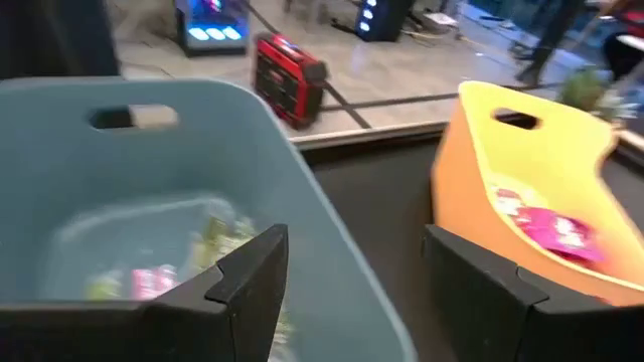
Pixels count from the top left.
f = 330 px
[request] Would lining up on the blue bin located at (84, 170) mean heading right? True or false?
[reply] false
[request] 300 millimeters forward along the gripper axis — would that still leave it short of the blue bin located at (84, 170)? True or false?
[reply] false
